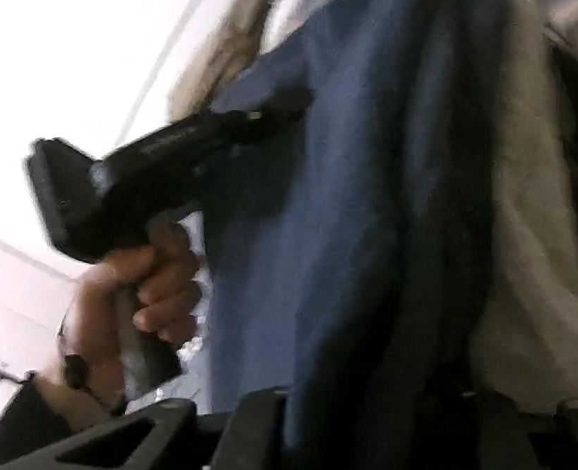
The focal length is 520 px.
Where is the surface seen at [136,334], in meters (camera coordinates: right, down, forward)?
(-0.091, 0.057, 0.295)

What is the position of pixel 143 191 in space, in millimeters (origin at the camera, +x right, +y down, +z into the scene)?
(-82, -24, 283)

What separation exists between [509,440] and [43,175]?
291 mm

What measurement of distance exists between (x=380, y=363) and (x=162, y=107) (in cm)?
206.6

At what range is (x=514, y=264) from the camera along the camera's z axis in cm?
10.6

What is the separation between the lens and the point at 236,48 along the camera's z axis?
4.936ft

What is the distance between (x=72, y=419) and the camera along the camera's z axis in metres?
0.308

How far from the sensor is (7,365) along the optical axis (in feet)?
7.941

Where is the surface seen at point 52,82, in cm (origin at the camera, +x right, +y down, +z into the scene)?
(-105.0, -65.1, 204.1)

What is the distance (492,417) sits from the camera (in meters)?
0.076

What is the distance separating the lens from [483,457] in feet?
0.212

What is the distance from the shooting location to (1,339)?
98.01 inches

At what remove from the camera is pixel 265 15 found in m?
1.476

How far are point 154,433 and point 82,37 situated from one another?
2.142m

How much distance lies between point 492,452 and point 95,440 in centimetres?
6.1

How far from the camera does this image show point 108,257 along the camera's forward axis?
0.300 metres

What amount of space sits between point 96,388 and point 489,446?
0.949ft
